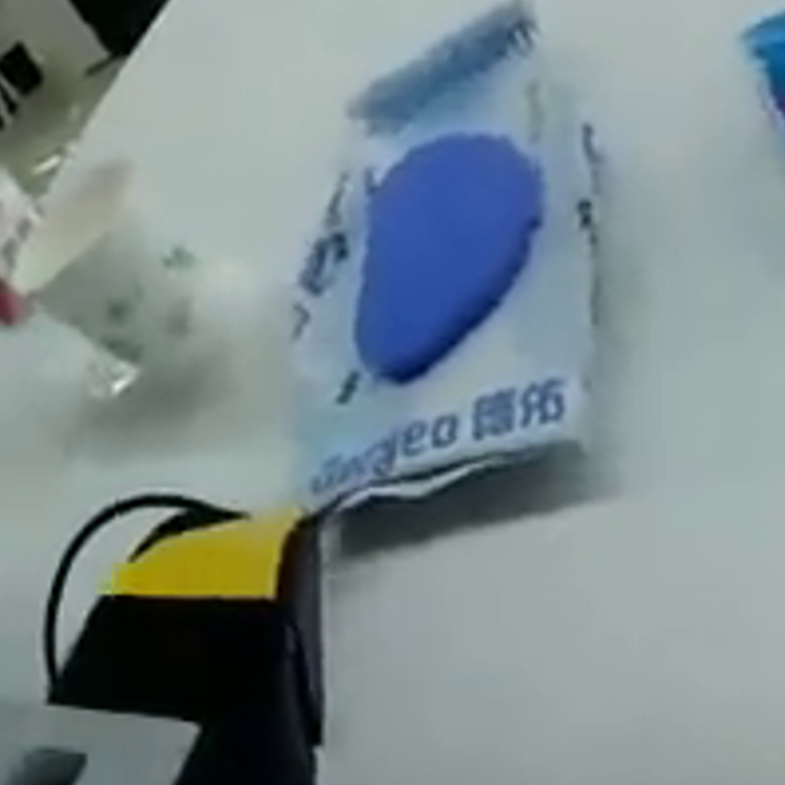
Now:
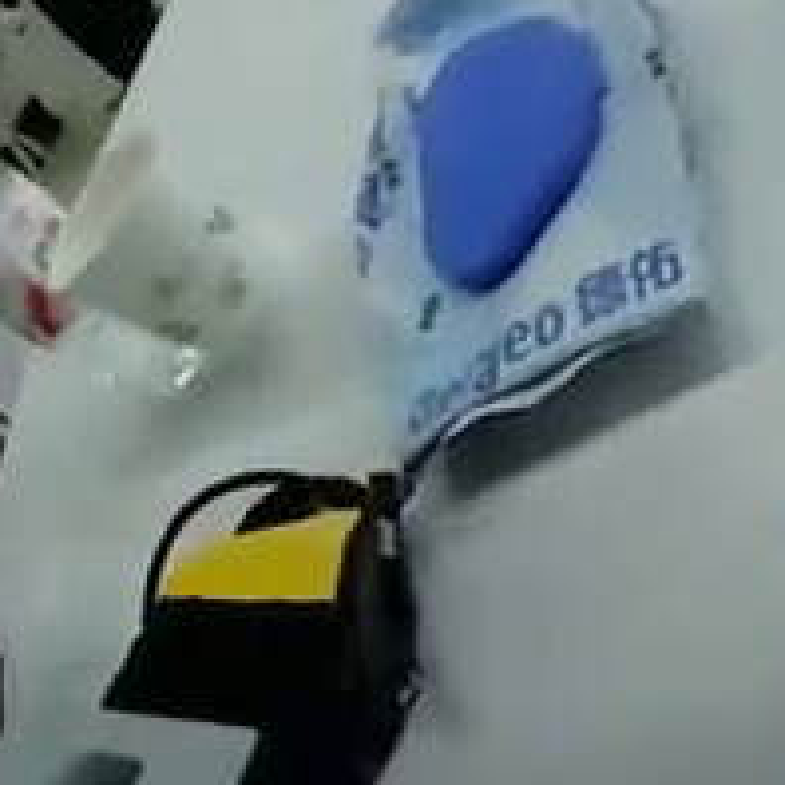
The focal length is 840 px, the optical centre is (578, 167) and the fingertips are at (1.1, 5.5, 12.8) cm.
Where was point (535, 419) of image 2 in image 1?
[422, 507]
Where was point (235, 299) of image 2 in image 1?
[180, 330]
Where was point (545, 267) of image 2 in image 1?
[452, 376]
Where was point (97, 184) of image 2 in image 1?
[70, 192]
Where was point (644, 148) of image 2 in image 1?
[559, 289]
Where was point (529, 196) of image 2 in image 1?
[451, 306]
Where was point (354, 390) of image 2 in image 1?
[274, 437]
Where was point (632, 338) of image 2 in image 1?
[512, 460]
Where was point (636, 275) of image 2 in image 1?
[525, 405]
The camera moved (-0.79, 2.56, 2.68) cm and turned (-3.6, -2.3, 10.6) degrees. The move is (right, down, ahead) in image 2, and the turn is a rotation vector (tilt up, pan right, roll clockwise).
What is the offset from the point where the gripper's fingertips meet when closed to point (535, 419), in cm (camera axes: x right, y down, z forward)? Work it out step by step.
In image 1: (422, 507)
Lens distortion: too large to triangulate
Depth ≈ 21.3 cm
Right of the camera ≈ -1.1 cm
Down from the camera ≈ 6.6 cm
From the fingertips = (right, down, depth) - fingertips = (-1.1, 6.6, 21.3) - (1.1, 5.5, 12.8) = (-2.2, 1.1, 8.5) cm
Would closing now pinch that exact spot? no
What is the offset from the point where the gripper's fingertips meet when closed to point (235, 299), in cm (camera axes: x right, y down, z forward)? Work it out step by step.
In image 1: (180, 330)
Lens distortion: too large to triangulate
Depth ≈ 29.5 cm
Right of the camera ≈ -12.9 cm
Down from the camera ≈ 5.0 cm
From the fingertips = (right, down, depth) - fingertips = (-12.9, 5.0, 29.5) - (1.1, 5.5, 12.8) = (-14.0, -0.5, 16.7) cm
Would closing now pinch that exact spot? no
